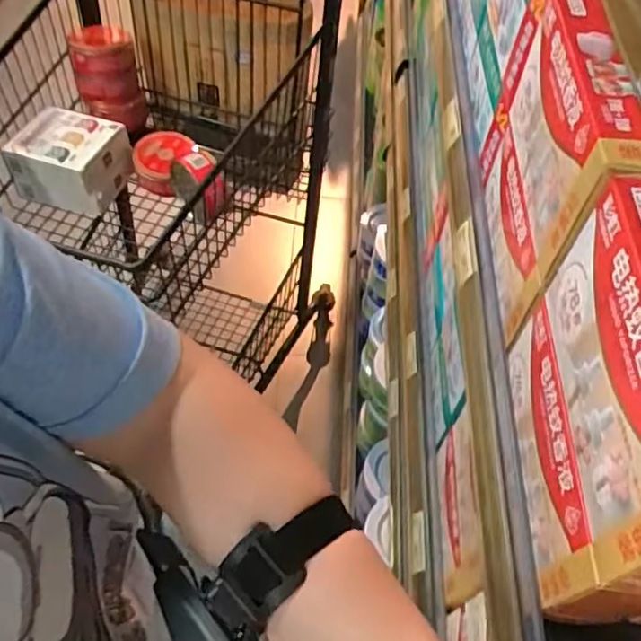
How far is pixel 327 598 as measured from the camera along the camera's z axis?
0.292 meters

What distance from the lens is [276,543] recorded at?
0.992ft

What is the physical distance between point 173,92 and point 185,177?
0.289m

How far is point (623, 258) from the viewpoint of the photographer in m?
0.296

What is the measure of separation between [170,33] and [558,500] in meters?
1.045

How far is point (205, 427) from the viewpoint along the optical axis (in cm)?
32.0

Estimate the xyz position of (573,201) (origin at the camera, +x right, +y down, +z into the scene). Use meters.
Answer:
(0.148, -0.070, 0.355)

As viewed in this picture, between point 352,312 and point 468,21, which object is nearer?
point 468,21

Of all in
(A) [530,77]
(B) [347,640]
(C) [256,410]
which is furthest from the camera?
(A) [530,77]

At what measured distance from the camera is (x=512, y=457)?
17.11 inches

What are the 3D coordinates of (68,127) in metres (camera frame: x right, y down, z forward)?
(-0.408, -0.313, 0.983)

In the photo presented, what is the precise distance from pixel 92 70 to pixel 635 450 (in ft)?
3.398

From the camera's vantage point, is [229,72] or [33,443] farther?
[229,72]

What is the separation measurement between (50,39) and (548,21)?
0.893 meters

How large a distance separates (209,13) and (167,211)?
0.342m

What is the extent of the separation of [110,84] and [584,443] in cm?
99.6

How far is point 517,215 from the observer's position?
1.536 feet

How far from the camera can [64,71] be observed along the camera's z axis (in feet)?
3.523

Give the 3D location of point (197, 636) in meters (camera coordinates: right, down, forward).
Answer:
(-0.063, 0.161, 0.310)

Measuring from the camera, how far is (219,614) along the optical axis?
12.26 inches

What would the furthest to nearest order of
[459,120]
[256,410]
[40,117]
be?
1. [40,117]
2. [459,120]
3. [256,410]

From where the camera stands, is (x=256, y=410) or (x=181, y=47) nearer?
(x=256, y=410)

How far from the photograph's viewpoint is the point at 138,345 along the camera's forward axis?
12.46 inches
